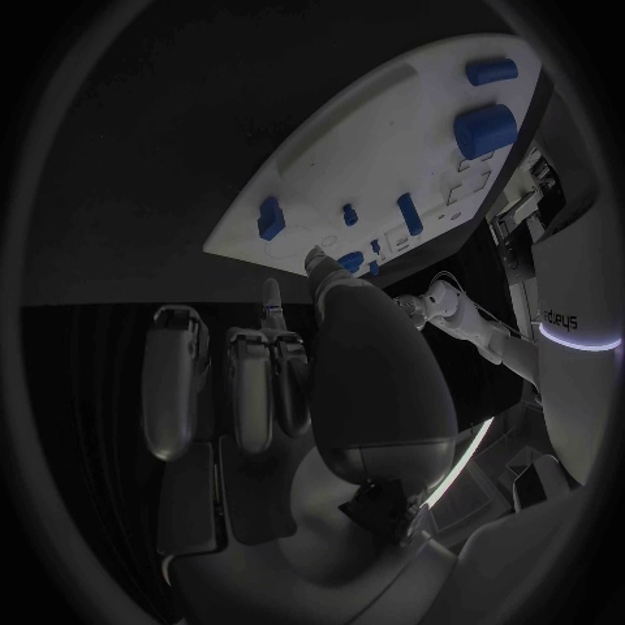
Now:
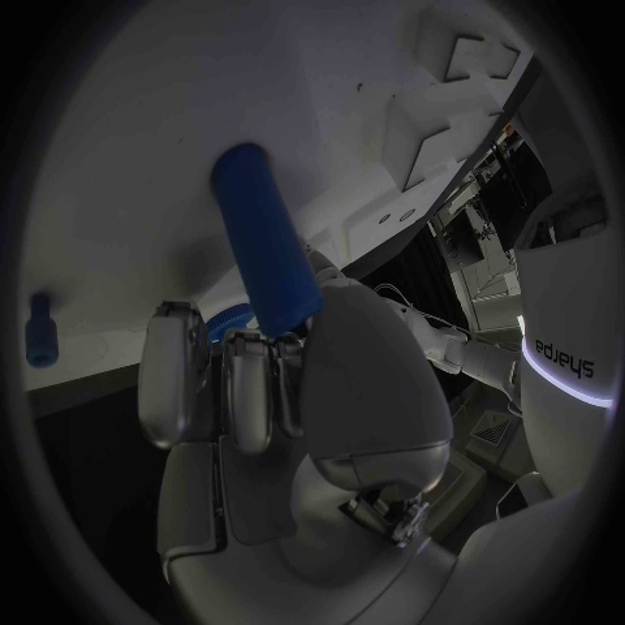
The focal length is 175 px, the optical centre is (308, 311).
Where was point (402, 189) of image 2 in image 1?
[447, 203]
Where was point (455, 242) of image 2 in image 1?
[515, 254]
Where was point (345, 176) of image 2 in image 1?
[423, 197]
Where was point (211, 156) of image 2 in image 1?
[400, 194]
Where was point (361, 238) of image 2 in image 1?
[427, 227]
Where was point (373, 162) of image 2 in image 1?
[434, 192]
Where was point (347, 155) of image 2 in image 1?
[425, 191]
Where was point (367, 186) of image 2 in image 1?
[432, 201]
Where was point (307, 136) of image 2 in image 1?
[417, 191]
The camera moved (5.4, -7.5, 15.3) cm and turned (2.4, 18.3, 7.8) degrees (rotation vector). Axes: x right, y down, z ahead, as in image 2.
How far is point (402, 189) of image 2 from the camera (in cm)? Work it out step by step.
In image 1: (447, 203)
Lens distortion: too large to triangulate
Depth ≈ 8.2 cm
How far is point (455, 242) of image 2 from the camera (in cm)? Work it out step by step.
In image 1: (515, 254)
Lens distortion: too large to triangulate
Depth ≈ 112.1 cm
